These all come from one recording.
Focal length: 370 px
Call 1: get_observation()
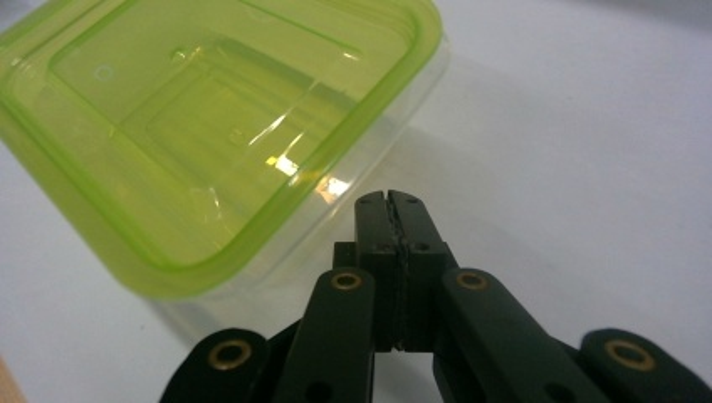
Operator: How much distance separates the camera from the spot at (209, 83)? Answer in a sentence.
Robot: The spot at (209, 83) has a depth from the camera of 17.8 cm.
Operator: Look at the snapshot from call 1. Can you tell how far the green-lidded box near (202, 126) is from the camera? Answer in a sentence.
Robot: From where the picture was taken, the green-lidded box near (202, 126) is about 16.7 cm away.
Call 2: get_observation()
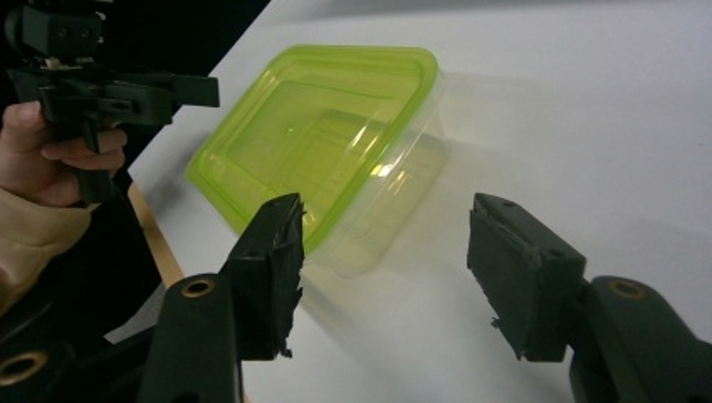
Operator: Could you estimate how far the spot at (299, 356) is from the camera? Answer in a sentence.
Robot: The range from the camera to the spot at (299, 356) is 18.0 cm.
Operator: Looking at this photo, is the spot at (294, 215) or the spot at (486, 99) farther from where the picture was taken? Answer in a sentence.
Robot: Measured from the camera, the farther of the spot at (294, 215) and the spot at (486, 99) is the spot at (486, 99).
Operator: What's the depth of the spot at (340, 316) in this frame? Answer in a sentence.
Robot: Looking through the camera, the spot at (340, 316) is about 17.8 cm away.
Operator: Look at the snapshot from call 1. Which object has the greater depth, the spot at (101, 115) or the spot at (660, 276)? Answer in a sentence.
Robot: Between the spot at (101, 115) and the spot at (660, 276), the greater distance from the camera belongs to the spot at (101, 115).
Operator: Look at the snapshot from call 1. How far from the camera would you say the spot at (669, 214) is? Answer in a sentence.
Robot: Seen from the camera, the spot at (669, 214) lies at a depth of 12.1 cm.
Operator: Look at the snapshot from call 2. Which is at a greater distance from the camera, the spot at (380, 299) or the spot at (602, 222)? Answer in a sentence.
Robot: Of the two, the spot at (380, 299) and the spot at (602, 222), the farther is the spot at (380, 299).
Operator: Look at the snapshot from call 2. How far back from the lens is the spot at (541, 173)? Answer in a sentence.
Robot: The camera is separated from the spot at (541, 173) by 15.6 cm.
